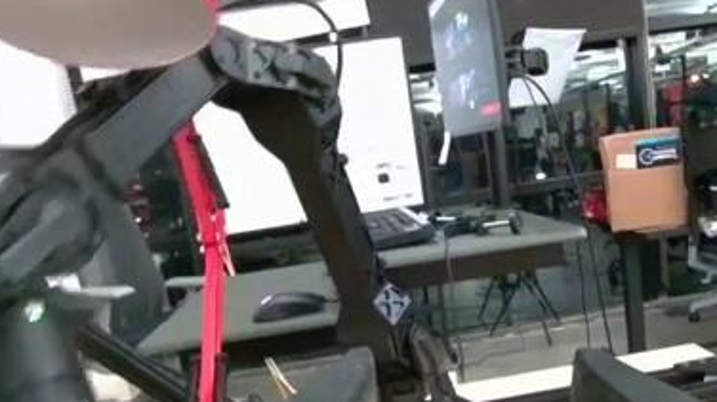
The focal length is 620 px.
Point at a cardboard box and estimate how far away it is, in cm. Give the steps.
Pixel: (639, 153)
Edges: (639, 133), (650, 229)
Size in pixels = sqrt((650 - 639)^2 + (229 - 133)^2) = 97 px
Real size: about 35.8 cm
Depth = focal length * real size / size in pixels = 620 * 35.8 / 97 = 228.8 cm
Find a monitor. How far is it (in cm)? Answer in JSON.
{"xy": [462, 10], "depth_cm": 115.5}
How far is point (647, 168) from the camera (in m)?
2.25
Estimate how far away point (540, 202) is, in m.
3.49
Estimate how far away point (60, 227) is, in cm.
30.8
